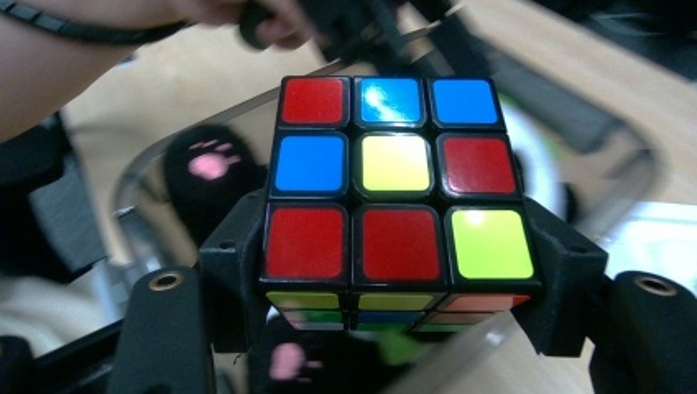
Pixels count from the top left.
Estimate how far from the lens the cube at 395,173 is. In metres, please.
0.078
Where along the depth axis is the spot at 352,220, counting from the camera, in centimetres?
7.3
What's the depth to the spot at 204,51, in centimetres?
45.4
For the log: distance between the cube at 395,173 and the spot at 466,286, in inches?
1.1
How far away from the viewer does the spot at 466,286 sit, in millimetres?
67
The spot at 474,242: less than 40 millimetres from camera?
No
